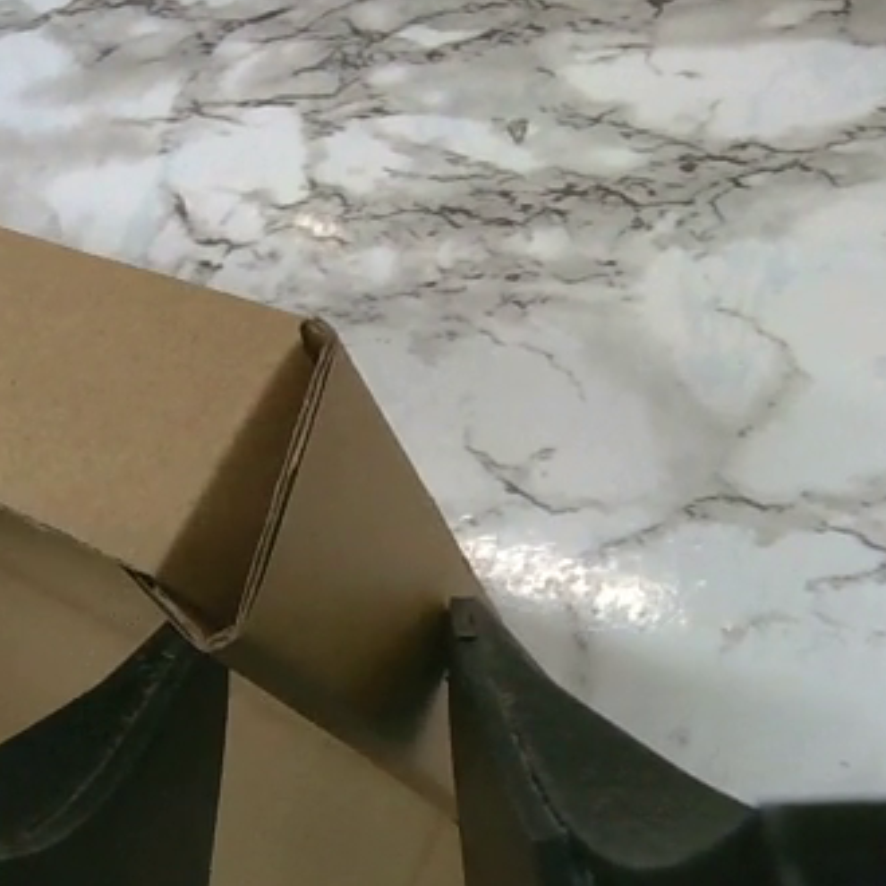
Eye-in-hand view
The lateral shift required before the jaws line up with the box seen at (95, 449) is 0.8in left.
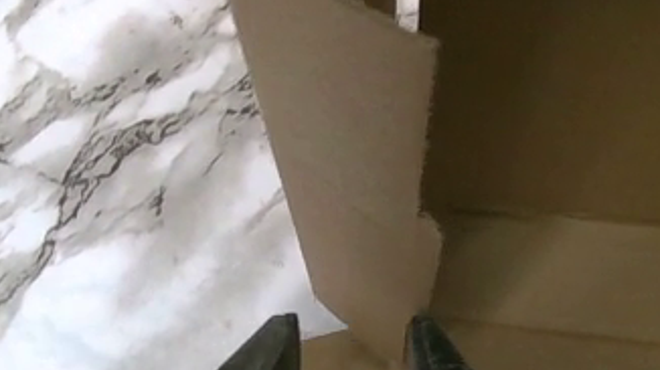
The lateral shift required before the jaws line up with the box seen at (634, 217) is 2.7in right.
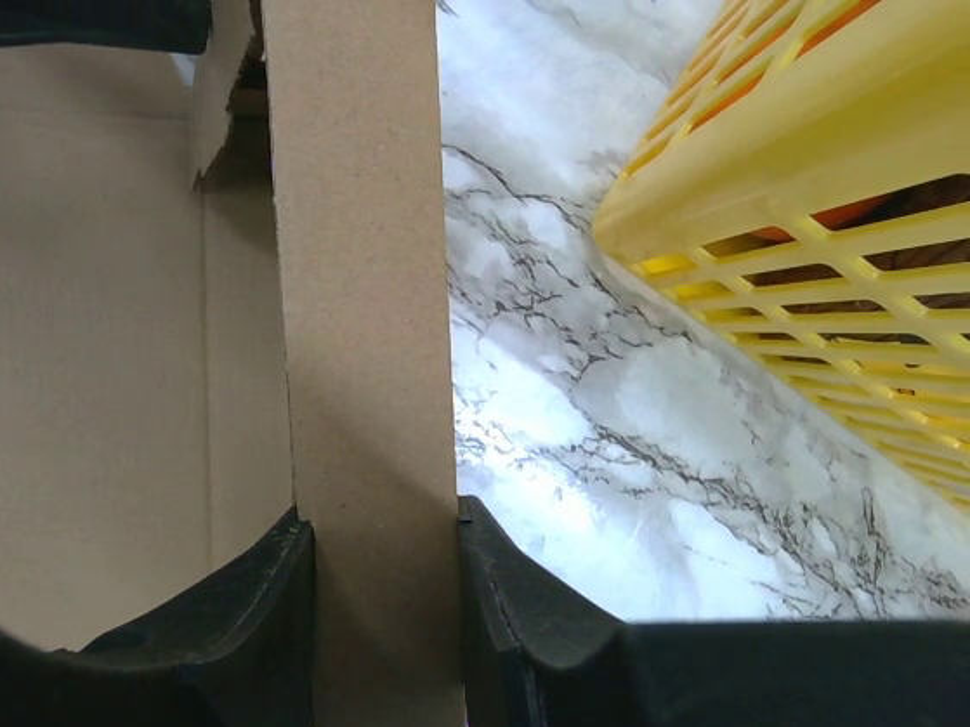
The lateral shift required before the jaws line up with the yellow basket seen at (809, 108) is 3.0in right.
